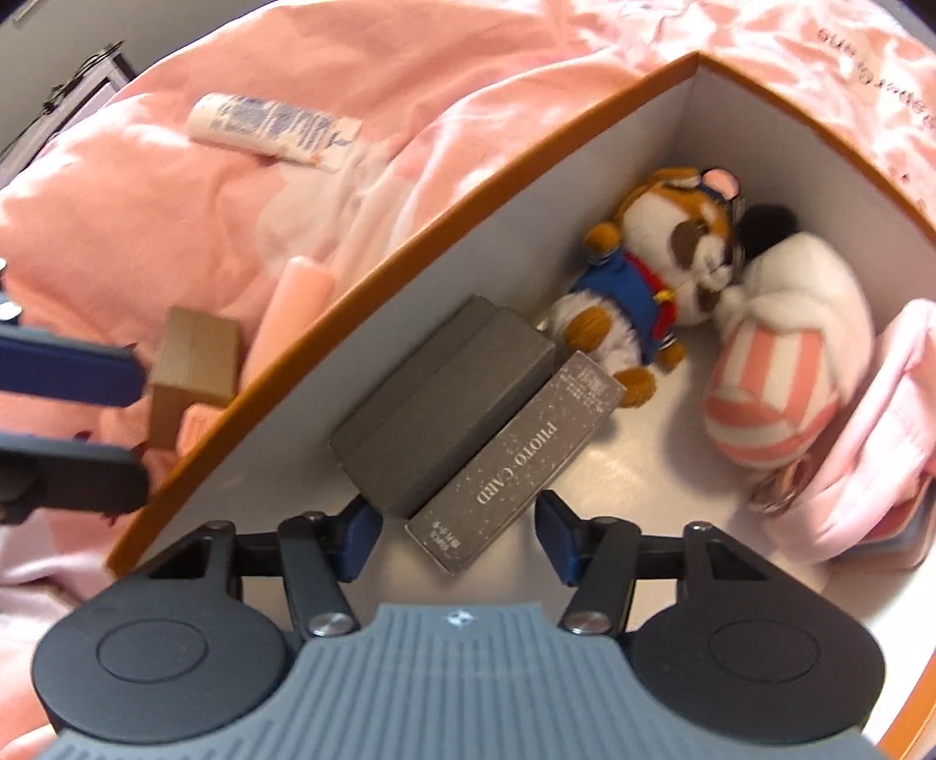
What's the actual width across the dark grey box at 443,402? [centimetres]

Approximately 3.5 cm.

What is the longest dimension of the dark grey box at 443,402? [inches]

Roughly 2.8 in.

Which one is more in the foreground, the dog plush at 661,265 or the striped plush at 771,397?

The striped plush is closer to the camera.

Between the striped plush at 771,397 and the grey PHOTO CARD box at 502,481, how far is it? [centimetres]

I'd say 10.0 cm.

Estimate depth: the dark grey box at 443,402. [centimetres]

Estimated at 13.1 cm.

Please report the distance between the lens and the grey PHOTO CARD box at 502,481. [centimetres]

13.7 cm or so.

